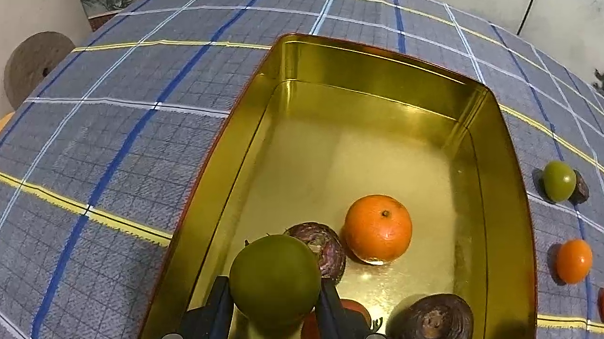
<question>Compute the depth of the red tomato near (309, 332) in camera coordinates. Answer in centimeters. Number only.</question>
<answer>13.0</answer>
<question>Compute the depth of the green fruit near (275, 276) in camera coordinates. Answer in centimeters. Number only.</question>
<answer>9.9</answer>
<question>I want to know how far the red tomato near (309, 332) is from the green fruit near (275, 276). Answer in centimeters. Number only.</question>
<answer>5.0</answer>
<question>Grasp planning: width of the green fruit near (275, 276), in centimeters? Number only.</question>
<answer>3.4</answer>
